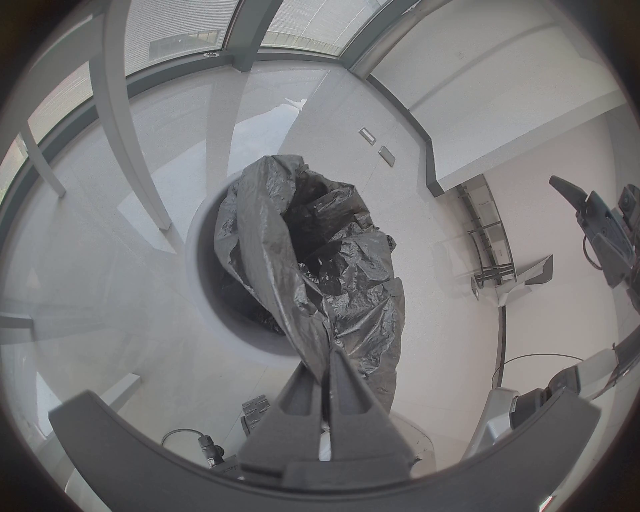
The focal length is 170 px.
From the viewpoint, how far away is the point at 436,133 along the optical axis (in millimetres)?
1594

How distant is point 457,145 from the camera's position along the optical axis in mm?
1109

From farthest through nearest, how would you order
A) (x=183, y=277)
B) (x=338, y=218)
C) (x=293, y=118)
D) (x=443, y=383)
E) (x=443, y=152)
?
1. (x=443, y=152)
2. (x=443, y=383)
3. (x=293, y=118)
4. (x=183, y=277)
5. (x=338, y=218)

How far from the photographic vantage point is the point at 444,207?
128.5 centimetres

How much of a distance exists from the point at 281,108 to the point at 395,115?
1.565 meters

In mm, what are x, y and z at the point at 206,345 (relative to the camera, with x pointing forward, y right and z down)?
(287, -230, 178)

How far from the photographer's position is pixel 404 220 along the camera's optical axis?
0.795m

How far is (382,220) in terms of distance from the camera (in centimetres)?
68.7

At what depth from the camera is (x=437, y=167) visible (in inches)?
46.80

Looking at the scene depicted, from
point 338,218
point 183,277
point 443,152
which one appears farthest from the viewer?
point 443,152

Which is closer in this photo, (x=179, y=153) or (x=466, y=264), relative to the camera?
(x=179, y=153)

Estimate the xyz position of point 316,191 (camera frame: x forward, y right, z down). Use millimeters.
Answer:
(216, -5, -85)

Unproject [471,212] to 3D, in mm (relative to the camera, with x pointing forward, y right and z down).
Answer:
(1905, 2128, -631)

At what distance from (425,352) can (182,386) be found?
883 mm

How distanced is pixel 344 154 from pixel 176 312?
0.790m

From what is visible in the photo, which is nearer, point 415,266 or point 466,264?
point 415,266

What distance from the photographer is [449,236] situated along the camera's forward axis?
3.791ft

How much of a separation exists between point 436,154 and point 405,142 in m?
0.408

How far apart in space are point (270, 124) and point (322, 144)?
0.217m

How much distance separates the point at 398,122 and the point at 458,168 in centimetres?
85.4

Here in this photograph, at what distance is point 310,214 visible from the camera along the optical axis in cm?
22.3

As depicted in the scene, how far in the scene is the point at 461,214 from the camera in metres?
1.667

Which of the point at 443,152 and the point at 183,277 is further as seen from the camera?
the point at 443,152
